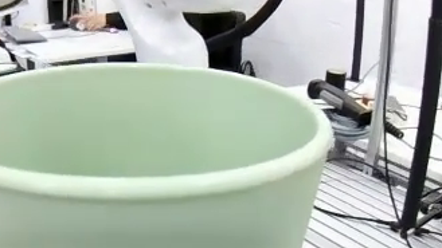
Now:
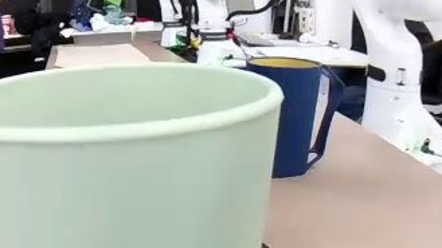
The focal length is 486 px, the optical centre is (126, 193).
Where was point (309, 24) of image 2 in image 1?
[90, 5]
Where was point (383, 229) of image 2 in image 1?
out of view
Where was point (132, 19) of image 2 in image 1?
out of view
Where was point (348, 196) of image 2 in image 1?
out of view
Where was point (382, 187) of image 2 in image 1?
out of view
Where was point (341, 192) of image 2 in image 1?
out of view
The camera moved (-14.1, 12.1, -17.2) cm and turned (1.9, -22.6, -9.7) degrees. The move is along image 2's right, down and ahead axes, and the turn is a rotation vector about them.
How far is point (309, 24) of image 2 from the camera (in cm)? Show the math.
In image 1: (90, 5)
Lens distortion: too large to triangulate
Depth by eye ≈ 393.3 cm
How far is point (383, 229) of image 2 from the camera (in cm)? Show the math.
In image 1: out of view, so can't triangulate
Depth by eye ≈ 37.3 cm
